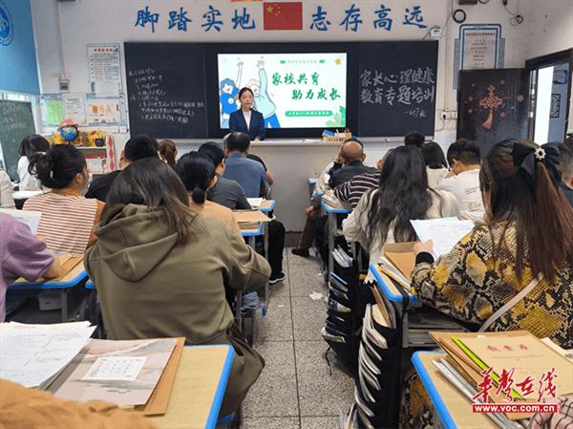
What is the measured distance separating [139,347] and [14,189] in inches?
166

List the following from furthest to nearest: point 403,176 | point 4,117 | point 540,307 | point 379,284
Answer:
1. point 4,117
2. point 403,176
3. point 379,284
4. point 540,307

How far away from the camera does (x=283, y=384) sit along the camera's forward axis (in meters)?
2.38

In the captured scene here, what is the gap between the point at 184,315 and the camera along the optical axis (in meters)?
1.42

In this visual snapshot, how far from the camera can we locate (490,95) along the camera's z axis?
5.71 meters

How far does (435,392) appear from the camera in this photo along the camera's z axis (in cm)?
104

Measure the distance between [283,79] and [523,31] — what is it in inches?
119

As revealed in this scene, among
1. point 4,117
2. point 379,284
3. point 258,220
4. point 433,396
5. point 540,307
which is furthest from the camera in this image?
point 4,117

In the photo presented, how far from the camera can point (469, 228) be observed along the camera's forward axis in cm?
179

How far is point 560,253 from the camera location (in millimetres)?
1222

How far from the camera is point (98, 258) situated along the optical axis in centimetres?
142

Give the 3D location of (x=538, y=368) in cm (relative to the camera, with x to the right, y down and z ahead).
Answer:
(54, 33, 99)

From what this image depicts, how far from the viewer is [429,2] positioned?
5.62 metres

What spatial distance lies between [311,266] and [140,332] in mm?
2956

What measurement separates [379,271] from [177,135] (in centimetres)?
463

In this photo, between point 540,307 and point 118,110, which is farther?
point 118,110

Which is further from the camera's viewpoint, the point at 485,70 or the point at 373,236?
the point at 485,70

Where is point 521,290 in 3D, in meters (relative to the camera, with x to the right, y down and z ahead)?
(0.63, 0.21, 1.25)

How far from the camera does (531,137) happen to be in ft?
19.2

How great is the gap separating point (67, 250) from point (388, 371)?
156 centimetres

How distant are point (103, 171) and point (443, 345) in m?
5.42

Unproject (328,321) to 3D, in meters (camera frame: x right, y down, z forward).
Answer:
(0.24, 0.60, 2.60)

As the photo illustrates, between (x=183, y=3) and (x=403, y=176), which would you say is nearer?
(x=403, y=176)
